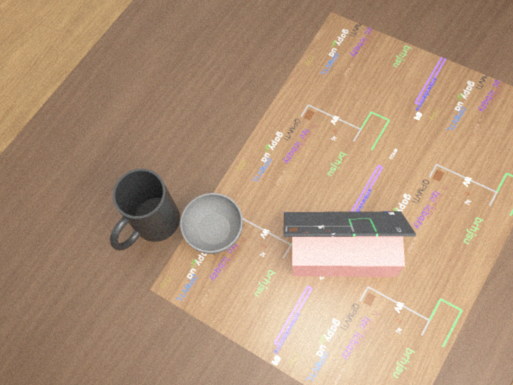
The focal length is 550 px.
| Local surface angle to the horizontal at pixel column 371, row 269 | 89° |
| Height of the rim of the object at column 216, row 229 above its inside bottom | 2.6 centimetres |
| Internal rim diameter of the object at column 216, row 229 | 7.7 centimetres |
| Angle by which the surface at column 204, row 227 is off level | 0° |
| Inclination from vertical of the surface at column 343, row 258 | 90° |
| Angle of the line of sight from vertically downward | 22° |
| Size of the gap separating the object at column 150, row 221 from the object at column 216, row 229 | 0.9 centimetres |
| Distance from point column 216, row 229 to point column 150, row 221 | 10.2 centimetres |
